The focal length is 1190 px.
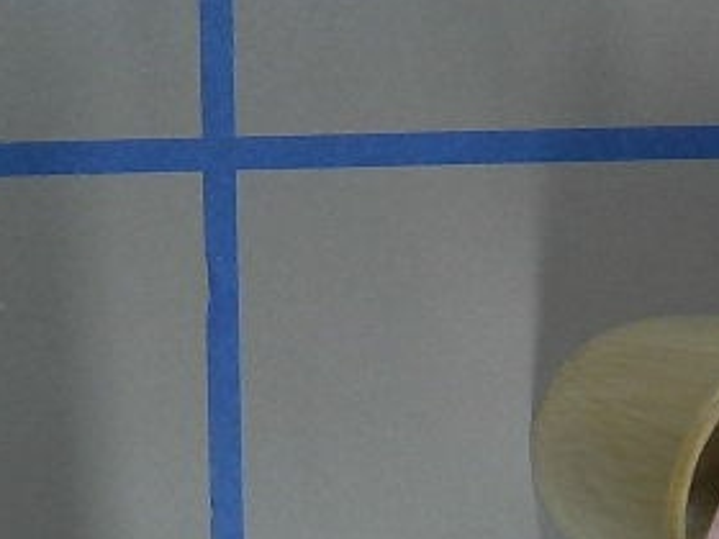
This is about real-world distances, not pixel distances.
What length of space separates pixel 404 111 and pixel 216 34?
61 mm

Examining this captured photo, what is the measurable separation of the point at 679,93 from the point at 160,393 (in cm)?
18.2

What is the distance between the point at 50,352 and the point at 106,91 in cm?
8.1

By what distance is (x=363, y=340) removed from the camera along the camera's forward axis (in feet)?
1.184

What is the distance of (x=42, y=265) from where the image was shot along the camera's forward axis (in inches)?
13.96

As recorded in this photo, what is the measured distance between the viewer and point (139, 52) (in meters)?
0.357

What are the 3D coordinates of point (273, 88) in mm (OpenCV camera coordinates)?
(-26, -54, 360)

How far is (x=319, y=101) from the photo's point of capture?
1.184ft

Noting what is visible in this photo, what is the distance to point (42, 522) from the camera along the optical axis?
0.354 m

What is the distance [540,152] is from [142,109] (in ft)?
0.396

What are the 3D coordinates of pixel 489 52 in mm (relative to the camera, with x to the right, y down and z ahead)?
(39, -65, 365)

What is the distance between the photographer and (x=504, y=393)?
0.364 meters

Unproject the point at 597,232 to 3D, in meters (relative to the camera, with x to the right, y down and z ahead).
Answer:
(0.072, -0.011, 0.366)

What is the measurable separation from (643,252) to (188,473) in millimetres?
154

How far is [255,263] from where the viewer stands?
1.178ft

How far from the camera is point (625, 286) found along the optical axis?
367 millimetres

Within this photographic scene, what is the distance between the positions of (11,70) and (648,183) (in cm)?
19.5

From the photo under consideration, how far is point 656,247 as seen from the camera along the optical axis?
368 millimetres
